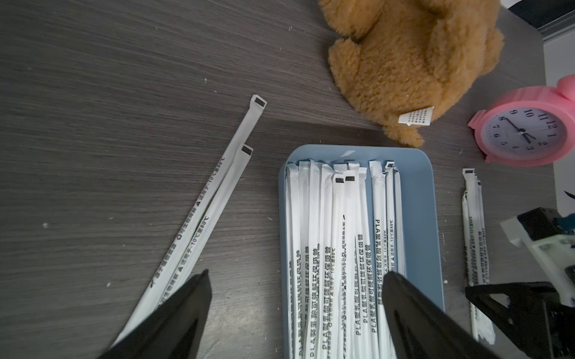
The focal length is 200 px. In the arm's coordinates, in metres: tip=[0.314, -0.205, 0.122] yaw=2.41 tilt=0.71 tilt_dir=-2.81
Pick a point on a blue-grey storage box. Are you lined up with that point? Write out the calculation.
Blue-grey storage box: at (412, 161)
Going straight down, the gripper lands at: (248, 244)
Offset right in the picture ≈ 0.189 m
Offset up in the picture ≈ 0.084 m
Picture right, in the arm's axes = (cos(yaw), sin(yaw)) = (cos(2.41), sin(2.41)) = (-0.744, 0.668)
Picture up, in the arm's axes = (-sin(yaw), cos(yaw)) = (-0.668, -0.744)
Move = offset right × picture right + offset up × picture up = 0.189 × (-0.744, 0.668) + 0.084 × (-0.668, -0.744) = (-0.197, 0.064) m
New position = tip + move = (0.314, -0.205) + (-0.197, 0.064) = (0.117, -0.141) m
Length of the move = √((-0.197)² + 0.064²) = 0.207 m
Lined up (within 0.02 m)? 0.207 ≥ 0.02, so no
